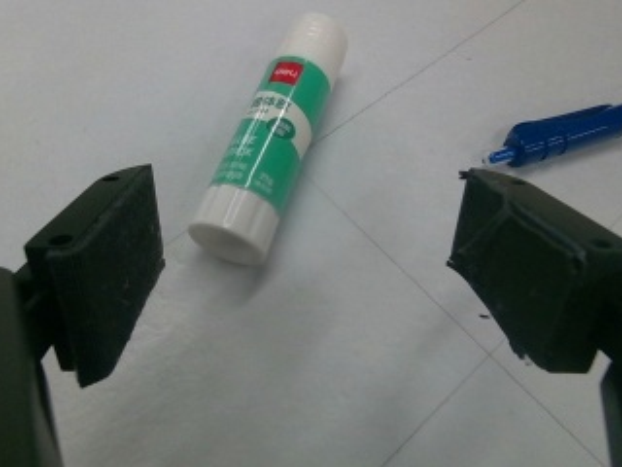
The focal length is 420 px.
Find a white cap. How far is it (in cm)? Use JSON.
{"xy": [315, 43], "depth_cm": 15.2}
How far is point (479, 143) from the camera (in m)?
0.160
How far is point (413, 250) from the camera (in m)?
0.141
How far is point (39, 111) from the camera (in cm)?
17.0
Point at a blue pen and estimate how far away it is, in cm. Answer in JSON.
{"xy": [587, 121], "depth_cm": 15.2}
